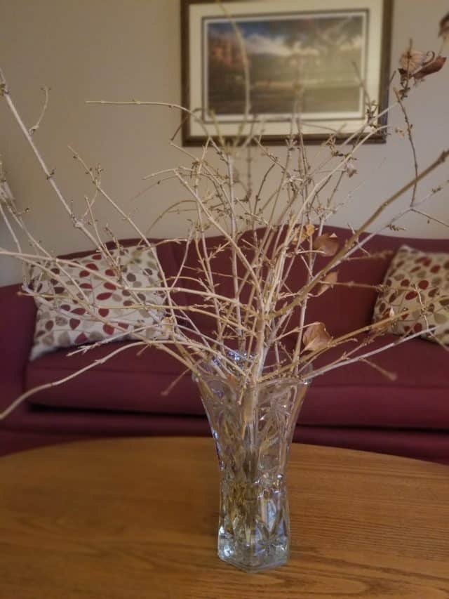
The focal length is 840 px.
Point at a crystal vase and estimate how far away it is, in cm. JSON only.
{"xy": [252, 464], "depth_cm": 111.3}
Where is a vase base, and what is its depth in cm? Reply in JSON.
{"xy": [252, 559], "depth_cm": 112.9}
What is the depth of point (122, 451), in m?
1.417
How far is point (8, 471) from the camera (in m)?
1.348
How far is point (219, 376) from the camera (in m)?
1.088
